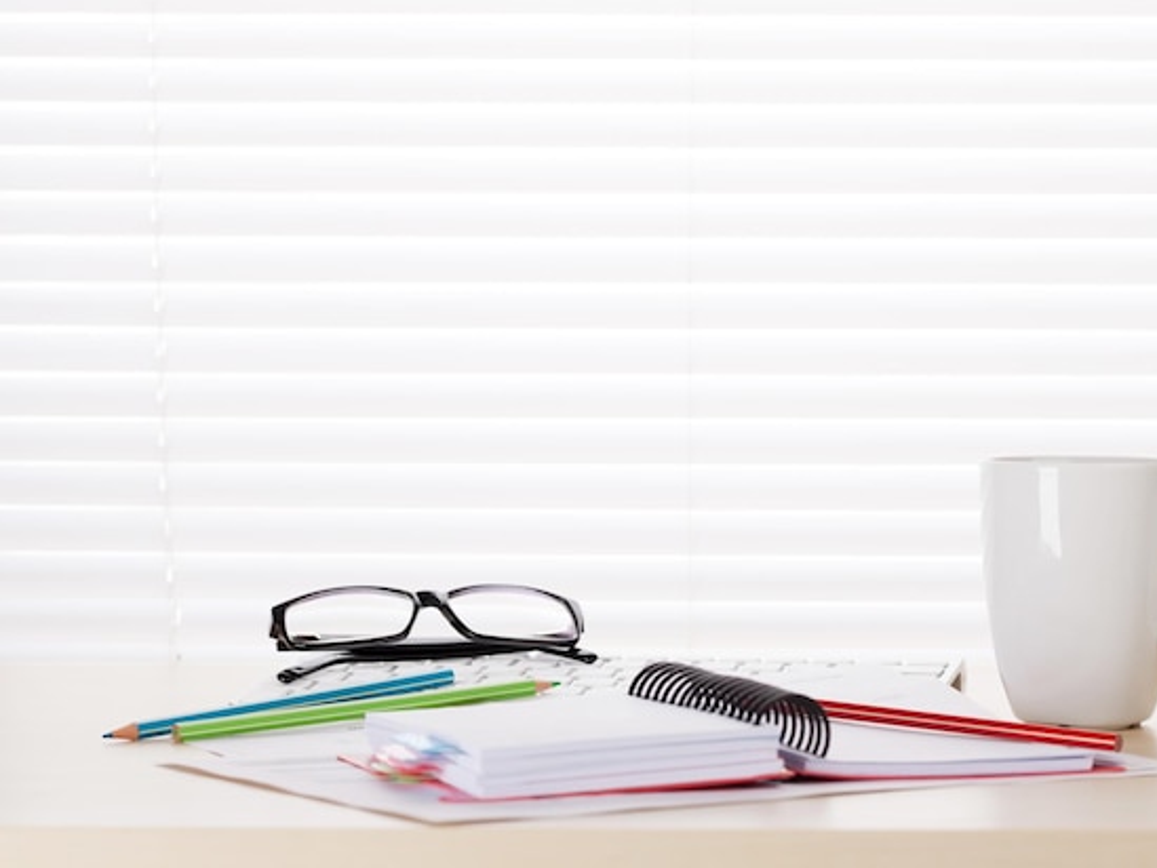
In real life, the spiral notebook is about 26 centimetres long.
